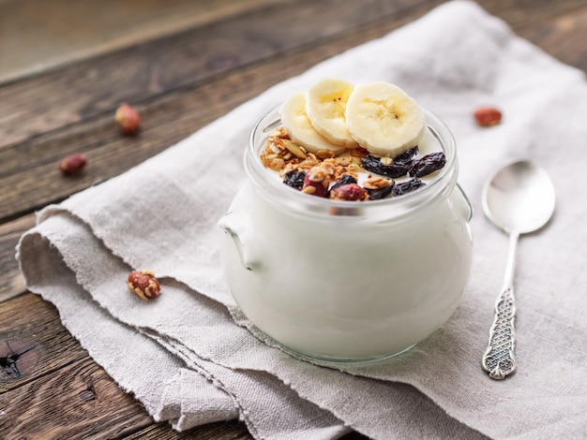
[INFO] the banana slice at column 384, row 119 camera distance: 41 cm
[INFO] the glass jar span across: 10 cm
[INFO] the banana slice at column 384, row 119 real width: 3 cm
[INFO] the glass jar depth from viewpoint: 39 cm
